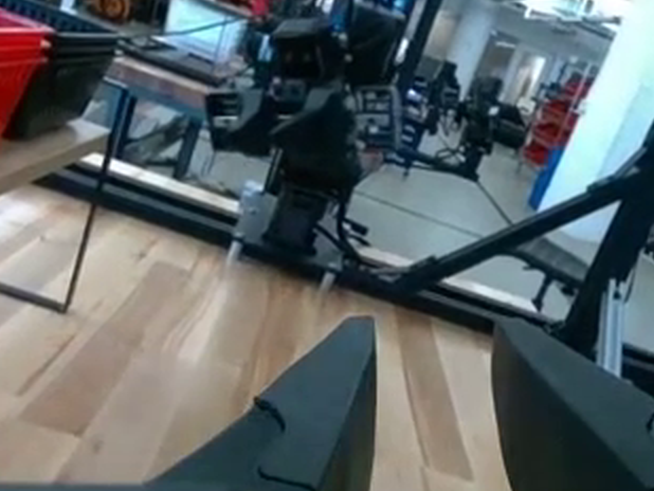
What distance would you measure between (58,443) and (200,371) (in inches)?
5.36

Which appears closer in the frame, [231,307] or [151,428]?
[151,428]

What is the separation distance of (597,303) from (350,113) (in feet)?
1.232

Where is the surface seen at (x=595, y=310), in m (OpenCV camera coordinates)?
(0.321, 0.077, 0.796)

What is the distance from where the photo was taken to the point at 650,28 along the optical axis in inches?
148.07

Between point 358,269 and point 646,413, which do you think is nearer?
point 646,413

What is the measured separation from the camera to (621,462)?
0.204ft

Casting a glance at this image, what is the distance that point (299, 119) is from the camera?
68.3cm

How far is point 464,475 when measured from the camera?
0.516 m

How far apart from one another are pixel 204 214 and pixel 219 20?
54.49 inches

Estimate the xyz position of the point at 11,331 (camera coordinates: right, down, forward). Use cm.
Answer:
(-22.0, 6.0, 50.0)

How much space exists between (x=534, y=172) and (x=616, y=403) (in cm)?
448.3

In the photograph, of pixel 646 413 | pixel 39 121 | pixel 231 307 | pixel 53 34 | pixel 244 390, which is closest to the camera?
pixel 646 413

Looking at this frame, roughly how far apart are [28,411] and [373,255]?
0.482 meters

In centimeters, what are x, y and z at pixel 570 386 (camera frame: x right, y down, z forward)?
(2.8, 1.6, 7.8)

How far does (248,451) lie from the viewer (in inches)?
2.56

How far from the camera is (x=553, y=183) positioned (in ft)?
13.390

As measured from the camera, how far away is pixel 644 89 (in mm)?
3801

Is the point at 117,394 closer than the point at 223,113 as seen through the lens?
Yes

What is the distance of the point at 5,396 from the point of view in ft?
1.426

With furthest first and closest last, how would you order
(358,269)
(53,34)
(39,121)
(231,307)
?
(358,269) → (231,307) → (39,121) → (53,34)

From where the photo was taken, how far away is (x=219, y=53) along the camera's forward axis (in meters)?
2.007

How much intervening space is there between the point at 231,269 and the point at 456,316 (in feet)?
0.895
